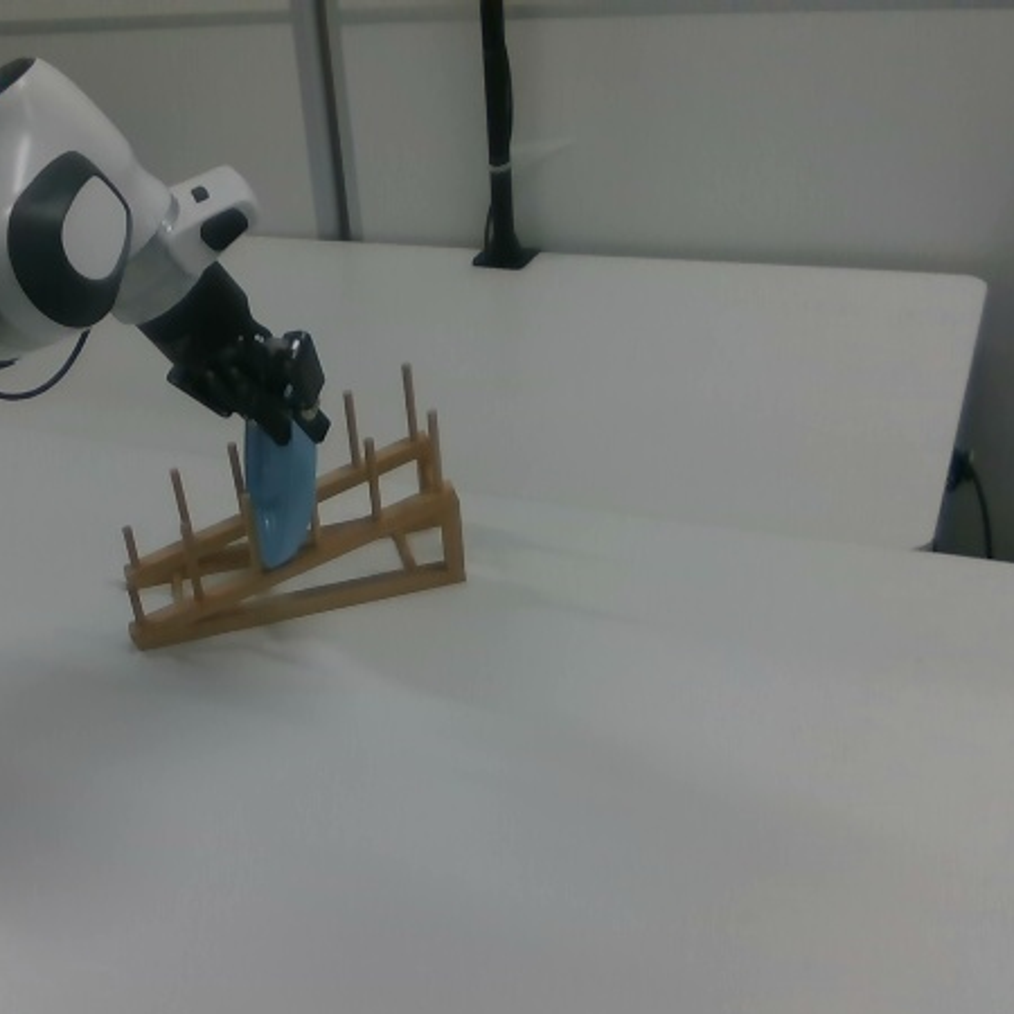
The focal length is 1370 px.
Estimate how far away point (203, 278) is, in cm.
96.0
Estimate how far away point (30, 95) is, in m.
0.839
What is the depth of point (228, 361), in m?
1.010
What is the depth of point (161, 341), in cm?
97.2
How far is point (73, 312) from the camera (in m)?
0.831
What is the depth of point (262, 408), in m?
1.073
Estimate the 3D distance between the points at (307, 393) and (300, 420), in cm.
4.3
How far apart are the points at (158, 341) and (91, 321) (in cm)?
12.8
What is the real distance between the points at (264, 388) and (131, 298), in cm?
13.2
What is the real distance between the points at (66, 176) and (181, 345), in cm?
16.9
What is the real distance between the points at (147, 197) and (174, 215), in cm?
2.4
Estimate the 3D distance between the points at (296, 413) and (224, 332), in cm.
9.8
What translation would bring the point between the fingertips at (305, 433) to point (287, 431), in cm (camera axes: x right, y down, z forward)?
-1.4, -0.3, 1.1
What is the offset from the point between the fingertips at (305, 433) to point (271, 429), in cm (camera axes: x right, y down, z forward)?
-2.7, -0.3, -0.3
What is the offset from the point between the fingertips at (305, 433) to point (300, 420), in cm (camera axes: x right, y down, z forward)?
-0.3, -0.7, -3.8
